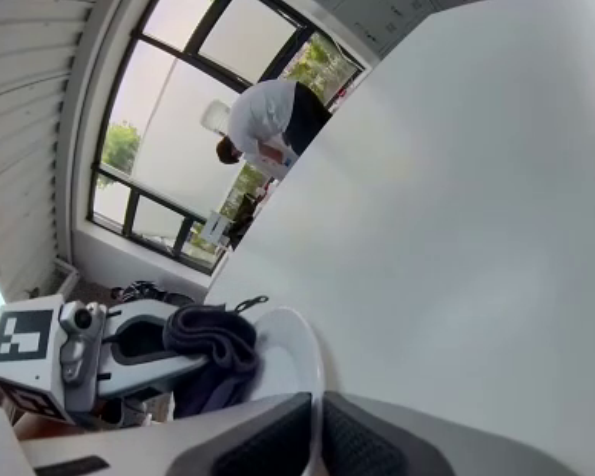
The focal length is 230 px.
Question: Along the viewing direction, how far away is the point at (120, 158) (centimeters)?
Answer: 275.2

Question: How much is the distance from the point at (140, 398) to the point at (355, 157) (centimeters)?
Answer: 31.4

Question: Camera-to-point at (200, 221) range (centimeters)?
Answer: 338.5

Question: Could you estimate how far the point at (184, 114) is from the camera (centimeters)?
Answer: 259.2

